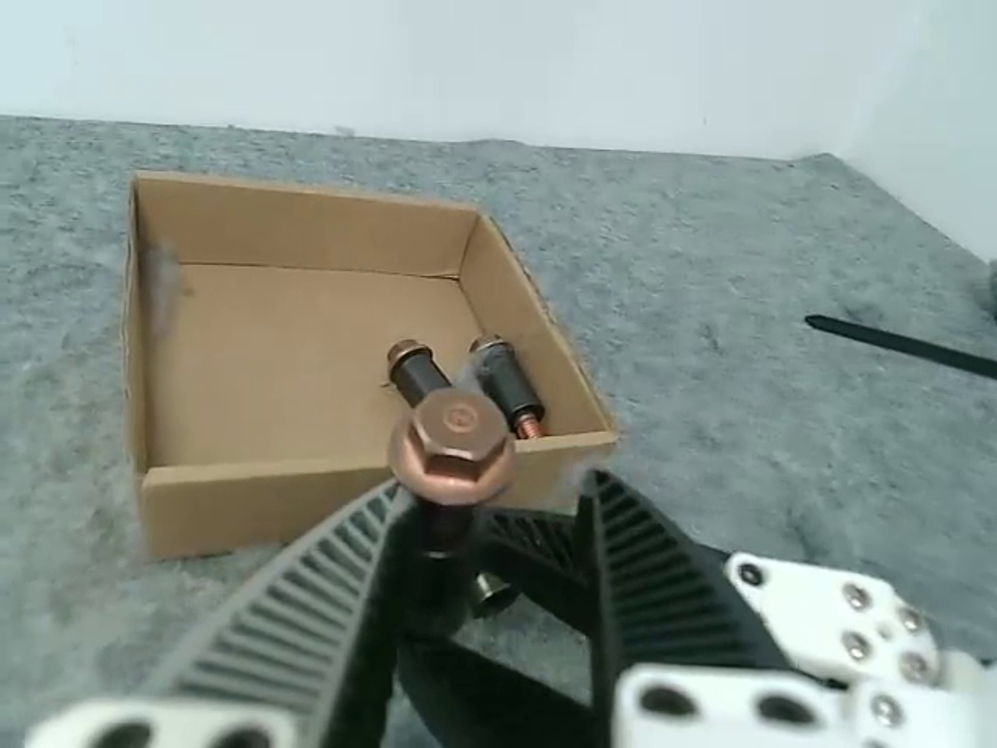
<question>Could you tell me how far apart the cardboard box near (274, 292) and the copper bolt near (452, 444) really are?</question>
<answer>9.6 inches</answer>
<question>Could you check which is nearer to the camera, the copper bolt near (452, 444) or the cardboard box near (274, 292)?</question>
<answer>The copper bolt</answer>
<question>Could you tell me the width of the copper bolt near (452, 444)?</question>
<answer>0.8 inches</answer>
